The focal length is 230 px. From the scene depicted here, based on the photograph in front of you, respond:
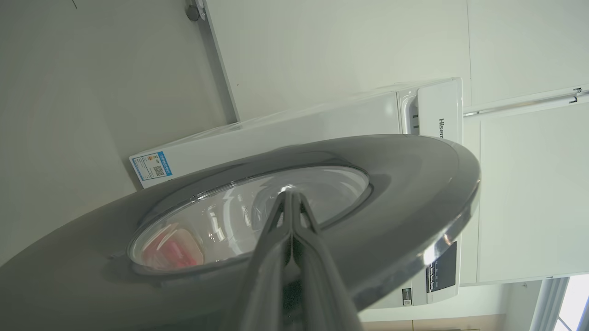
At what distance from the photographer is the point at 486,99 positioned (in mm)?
891

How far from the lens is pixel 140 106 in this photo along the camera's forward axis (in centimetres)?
73.4

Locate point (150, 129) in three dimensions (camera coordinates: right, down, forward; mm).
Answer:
(-482, -160, 743)

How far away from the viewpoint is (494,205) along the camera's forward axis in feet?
3.354

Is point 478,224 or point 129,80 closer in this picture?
point 129,80

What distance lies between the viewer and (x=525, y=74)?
834mm

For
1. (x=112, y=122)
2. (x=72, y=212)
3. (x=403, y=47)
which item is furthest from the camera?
(x=403, y=47)

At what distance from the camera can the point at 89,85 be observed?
22.54 inches

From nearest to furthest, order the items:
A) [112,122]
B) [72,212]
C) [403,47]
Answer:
1. [72,212]
2. [112,122]
3. [403,47]

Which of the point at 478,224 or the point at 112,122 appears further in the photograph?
the point at 478,224

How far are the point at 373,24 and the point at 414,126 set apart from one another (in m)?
0.661

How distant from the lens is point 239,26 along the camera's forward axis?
947mm

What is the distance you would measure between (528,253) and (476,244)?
0.265 meters

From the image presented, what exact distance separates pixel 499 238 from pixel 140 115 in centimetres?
162.3

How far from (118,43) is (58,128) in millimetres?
395

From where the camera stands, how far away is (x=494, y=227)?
1.053m

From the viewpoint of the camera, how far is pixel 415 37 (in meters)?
0.859

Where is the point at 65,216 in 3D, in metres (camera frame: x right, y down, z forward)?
(-0.480, 0.081, 0.452)

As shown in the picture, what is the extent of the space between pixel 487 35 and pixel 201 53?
126.8 centimetres

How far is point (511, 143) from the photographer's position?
3.048 feet

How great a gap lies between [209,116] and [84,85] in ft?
1.781

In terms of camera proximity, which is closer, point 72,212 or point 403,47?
point 72,212

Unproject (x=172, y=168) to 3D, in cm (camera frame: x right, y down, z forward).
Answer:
(-28.7, -2.1, 52.7)
